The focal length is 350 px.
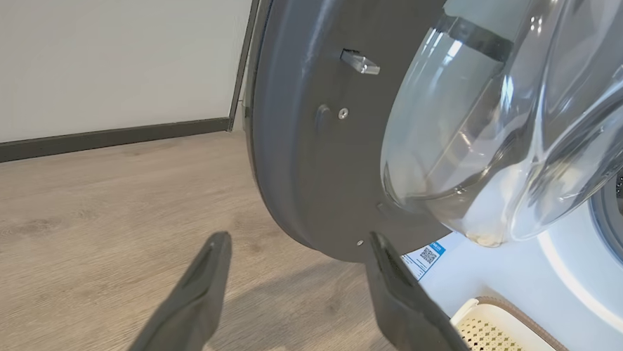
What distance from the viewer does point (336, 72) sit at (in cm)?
18.7

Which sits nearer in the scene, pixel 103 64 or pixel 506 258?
pixel 506 258

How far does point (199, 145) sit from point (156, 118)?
0.133 meters

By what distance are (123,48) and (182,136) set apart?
28.9 centimetres

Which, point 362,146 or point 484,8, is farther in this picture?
point 362,146

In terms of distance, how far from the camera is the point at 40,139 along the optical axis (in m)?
0.726

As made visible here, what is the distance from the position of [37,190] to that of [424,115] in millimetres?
769

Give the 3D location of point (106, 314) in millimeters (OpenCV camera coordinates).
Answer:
(-323, 220, 515)

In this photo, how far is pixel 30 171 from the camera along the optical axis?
70.2 centimetres

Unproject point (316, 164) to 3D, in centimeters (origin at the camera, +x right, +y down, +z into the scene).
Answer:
(0.3, -0.7, 22.8)

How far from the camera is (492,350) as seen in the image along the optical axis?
58.2 cm

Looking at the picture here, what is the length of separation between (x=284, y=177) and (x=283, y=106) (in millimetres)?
51

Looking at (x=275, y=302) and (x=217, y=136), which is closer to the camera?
(x=275, y=302)

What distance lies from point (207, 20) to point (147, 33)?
0.139m

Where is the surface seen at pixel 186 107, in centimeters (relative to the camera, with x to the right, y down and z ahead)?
(-32.8, -17.6, 90.3)

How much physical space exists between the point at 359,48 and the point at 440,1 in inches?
2.07

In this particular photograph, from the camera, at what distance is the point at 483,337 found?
0.586 meters

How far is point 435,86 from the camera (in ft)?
0.716

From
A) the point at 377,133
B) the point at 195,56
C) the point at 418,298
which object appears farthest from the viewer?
the point at 195,56

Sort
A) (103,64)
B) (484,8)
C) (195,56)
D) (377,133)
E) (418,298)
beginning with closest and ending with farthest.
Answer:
(418,298) < (484,8) < (377,133) < (103,64) < (195,56)

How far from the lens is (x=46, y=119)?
71.1cm

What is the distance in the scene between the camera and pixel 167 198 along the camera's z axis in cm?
75.7

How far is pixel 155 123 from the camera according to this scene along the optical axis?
2.858 feet
